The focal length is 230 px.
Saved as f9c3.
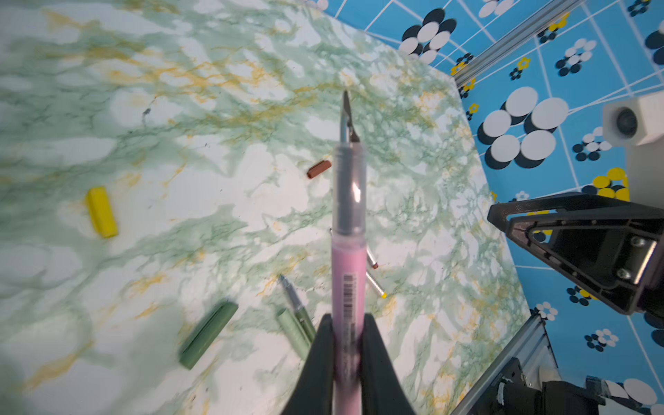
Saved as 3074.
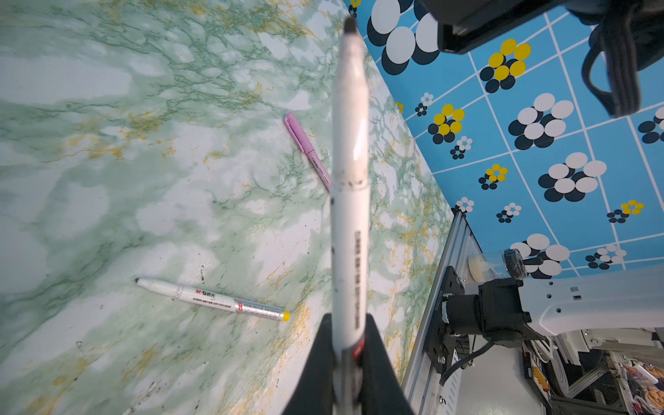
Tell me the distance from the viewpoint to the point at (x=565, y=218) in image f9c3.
~16.1 cm
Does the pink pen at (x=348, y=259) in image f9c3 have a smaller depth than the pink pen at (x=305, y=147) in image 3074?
yes
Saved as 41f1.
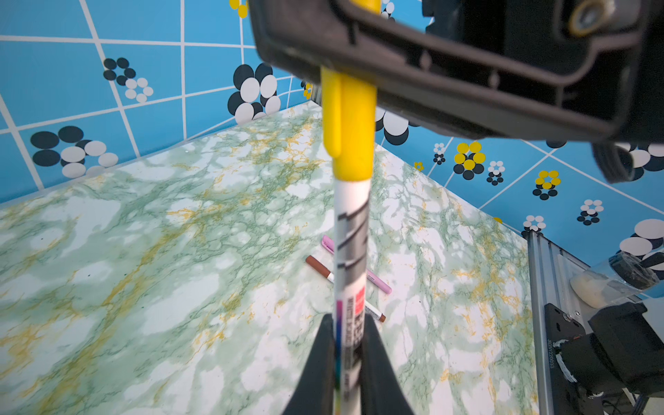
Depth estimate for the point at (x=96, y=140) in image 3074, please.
~18.0 cm
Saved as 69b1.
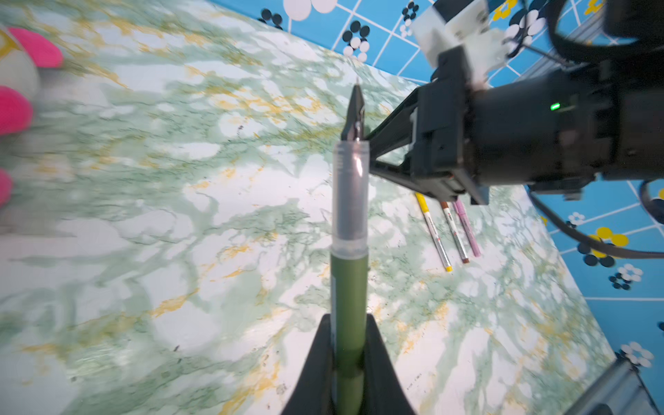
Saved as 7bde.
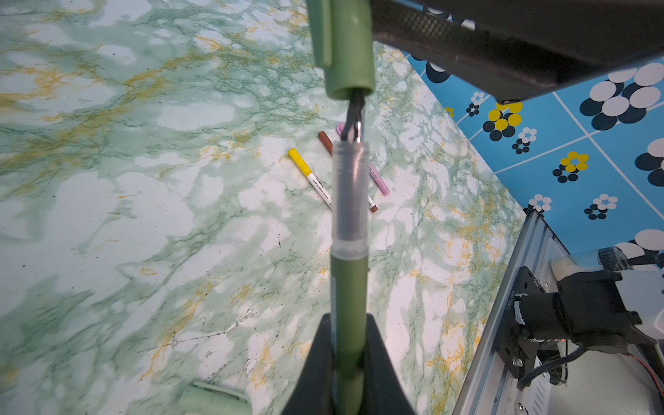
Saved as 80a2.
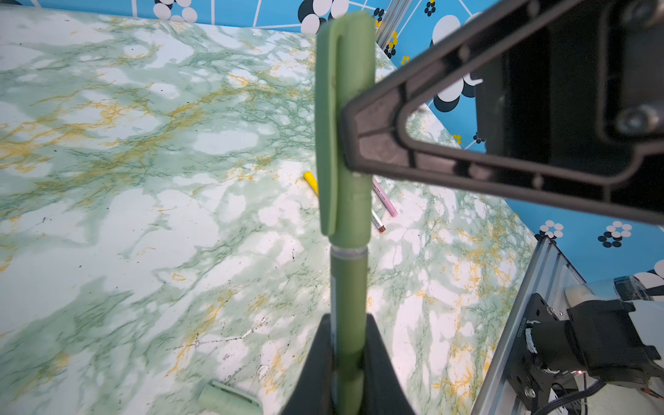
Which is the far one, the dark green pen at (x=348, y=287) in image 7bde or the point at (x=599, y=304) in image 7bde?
the point at (x=599, y=304) in image 7bde
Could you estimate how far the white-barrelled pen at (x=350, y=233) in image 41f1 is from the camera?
~6.2 cm
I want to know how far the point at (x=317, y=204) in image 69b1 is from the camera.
~32.9 cm
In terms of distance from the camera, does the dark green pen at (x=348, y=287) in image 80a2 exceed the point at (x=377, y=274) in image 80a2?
no
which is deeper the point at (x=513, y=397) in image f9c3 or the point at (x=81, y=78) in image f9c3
the point at (x=513, y=397) in image f9c3
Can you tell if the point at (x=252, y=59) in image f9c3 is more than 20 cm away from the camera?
yes
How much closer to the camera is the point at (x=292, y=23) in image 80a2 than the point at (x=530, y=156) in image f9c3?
11.4 cm
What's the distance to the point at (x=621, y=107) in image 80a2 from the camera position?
~5.5 cm
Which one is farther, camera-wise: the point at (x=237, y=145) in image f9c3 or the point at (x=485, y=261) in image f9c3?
the point at (x=485, y=261) in image f9c3
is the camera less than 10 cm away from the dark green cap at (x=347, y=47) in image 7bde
yes
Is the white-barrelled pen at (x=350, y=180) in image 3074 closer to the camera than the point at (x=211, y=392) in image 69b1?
yes
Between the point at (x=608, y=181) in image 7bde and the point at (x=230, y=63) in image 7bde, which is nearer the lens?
the point at (x=230, y=63) in image 7bde
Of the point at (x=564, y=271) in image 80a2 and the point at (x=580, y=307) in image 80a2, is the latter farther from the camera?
no
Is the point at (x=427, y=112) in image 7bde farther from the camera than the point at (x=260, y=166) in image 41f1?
yes
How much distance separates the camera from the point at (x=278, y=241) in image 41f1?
~37.1 cm
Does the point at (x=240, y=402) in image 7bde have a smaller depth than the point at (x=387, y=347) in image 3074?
yes
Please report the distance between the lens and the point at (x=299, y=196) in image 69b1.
~32.1 cm
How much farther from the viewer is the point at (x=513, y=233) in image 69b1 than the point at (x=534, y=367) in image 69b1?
~15.6 cm
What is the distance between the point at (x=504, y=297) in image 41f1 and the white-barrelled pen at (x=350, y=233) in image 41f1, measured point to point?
~50.4 cm
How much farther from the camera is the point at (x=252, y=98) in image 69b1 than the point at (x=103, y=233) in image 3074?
18.7 cm
